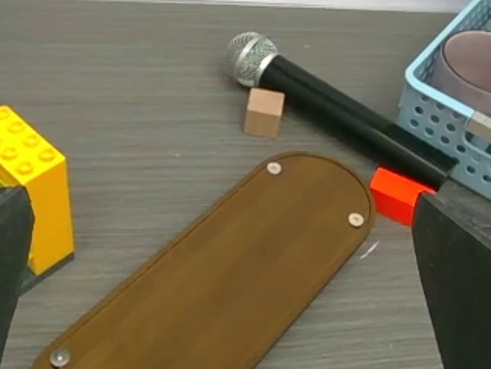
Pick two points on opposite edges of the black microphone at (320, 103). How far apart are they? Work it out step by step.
Actual size ≈ 22.3 cm
Endpoints: (228, 44), (442, 182)
Size in pixels = √((442 - 228)² + (182 - 44)²) = 255 px
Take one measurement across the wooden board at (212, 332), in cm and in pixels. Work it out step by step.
Actual size ≈ 9.9 cm
Endpoints: (139, 269), (253, 368)
Size in pixels = √((253 - 139)² + (368 - 269)²) = 151 px
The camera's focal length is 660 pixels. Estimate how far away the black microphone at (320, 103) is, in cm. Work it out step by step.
Distance from the camera = focal length · actual size / size in pixels = 660 · 22.3 / 255 = 57.7 cm
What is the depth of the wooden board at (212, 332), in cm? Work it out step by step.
Distance from the camera = focal length · actual size / size in pixels = 660 · 9.9 / 151 = 43.3 cm
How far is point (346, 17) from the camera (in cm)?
73.8
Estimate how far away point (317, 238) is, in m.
0.482
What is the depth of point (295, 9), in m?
0.736
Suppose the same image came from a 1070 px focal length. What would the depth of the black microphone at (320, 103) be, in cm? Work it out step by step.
Distance from the camera = focal length · actual size / size in pixels = 1070 · 22.3 / 255 = 93.6 cm
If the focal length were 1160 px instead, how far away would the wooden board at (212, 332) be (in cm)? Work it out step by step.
Distance from the camera = focal length · actual size / size in pixels = 1160 · 9.9 / 151 = 76.1 cm
